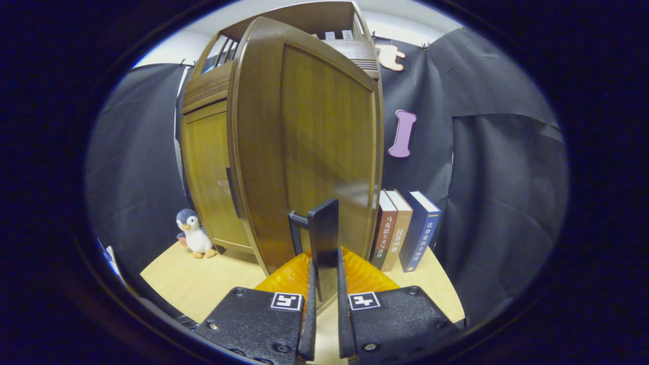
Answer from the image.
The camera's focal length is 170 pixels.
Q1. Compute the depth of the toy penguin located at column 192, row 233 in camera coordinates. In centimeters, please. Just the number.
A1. 45.5

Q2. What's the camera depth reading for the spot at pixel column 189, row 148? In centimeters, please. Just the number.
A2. 34.5

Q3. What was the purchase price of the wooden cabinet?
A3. The photo does not show the cabinet's price, so it cannot be determined.

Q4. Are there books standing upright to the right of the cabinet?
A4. Yes, there are.

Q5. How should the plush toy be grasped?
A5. Gently, around its body.

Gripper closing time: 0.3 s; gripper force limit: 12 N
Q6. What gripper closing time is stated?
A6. The stated gripper closing time is 0.3 s.

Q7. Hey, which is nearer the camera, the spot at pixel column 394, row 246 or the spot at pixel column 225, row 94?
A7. spot at pixel column 225, row 94

